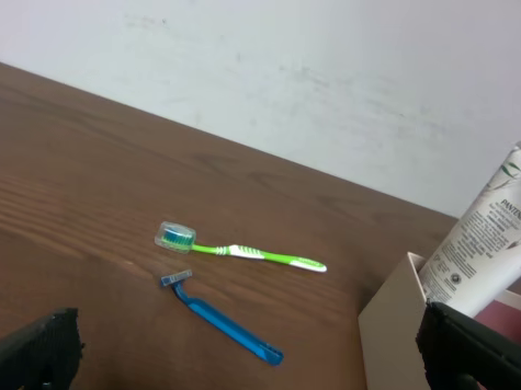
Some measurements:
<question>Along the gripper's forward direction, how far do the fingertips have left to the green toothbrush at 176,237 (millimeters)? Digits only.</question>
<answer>221</answer>
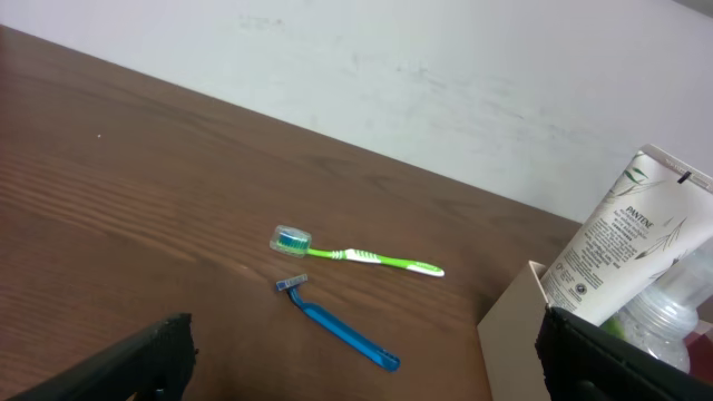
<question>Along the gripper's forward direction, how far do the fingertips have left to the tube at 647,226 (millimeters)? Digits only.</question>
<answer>129</answer>
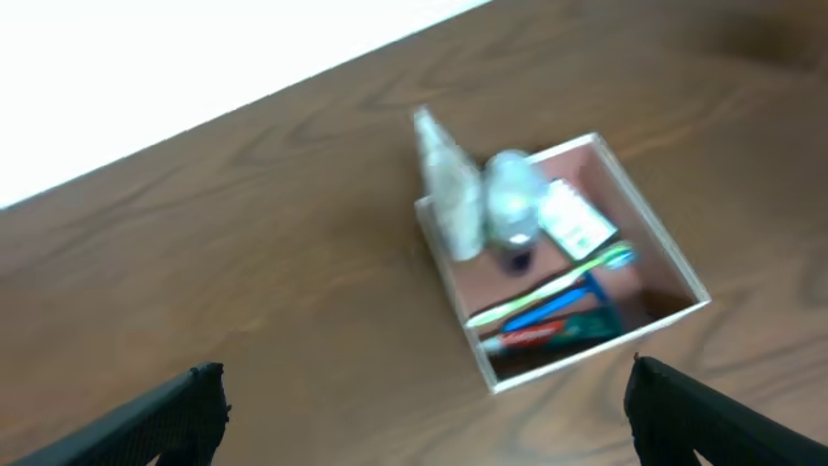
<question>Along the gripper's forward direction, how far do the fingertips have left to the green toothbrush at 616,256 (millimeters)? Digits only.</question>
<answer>305</answer>
